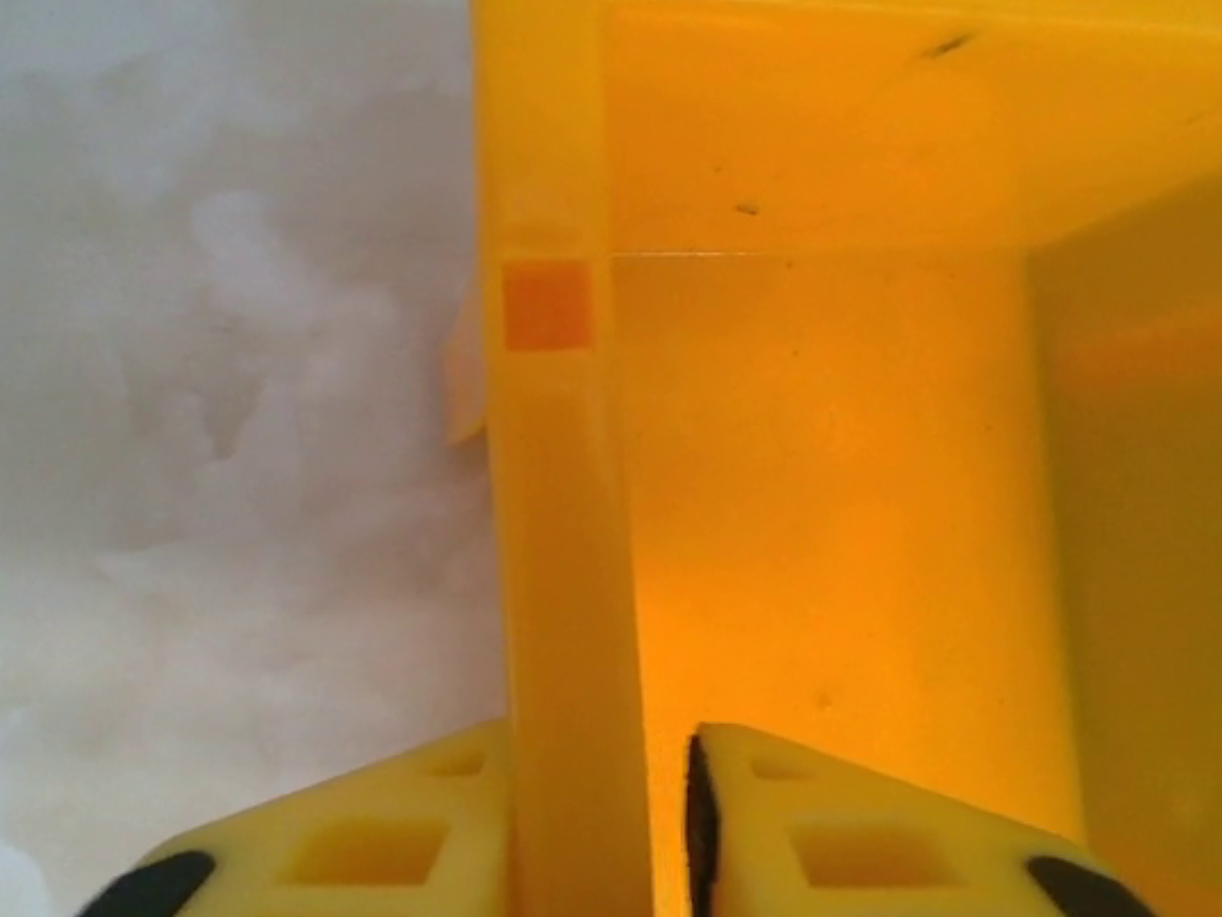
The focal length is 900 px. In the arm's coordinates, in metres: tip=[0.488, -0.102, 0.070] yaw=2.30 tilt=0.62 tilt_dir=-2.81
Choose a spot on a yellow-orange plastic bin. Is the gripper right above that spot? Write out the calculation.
Yellow-orange plastic bin: at (918, 249)
Spot straight below the gripper: (534, 686)
Error right in the image: about 0.064 m
Error up in the image: about 0.074 m
Image right, in the arm's axes = (cos(yaw), sin(yaw)) = (cos(2.30), sin(2.30)) = (-0.666, 0.746)
Image up, in the arm's axes = (-sin(yaw), cos(yaw)) = (-0.746, -0.666)
Move = error right * image right + error up * image up = 0.064 * (-0.666, 0.746) + 0.074 * (-0.746, -0.666) = (-0.098, -0.002) m
Goal = tip + move = (0.488, -0.102) + (-0.098, -0.002) = (0.390, -0.104) m
Length of the move = sqrt((-0.098)^2 + (-0.002)^2) = 0.098 m
Lined up (within 0.02 m)? 0.098 >= 0.02, so no
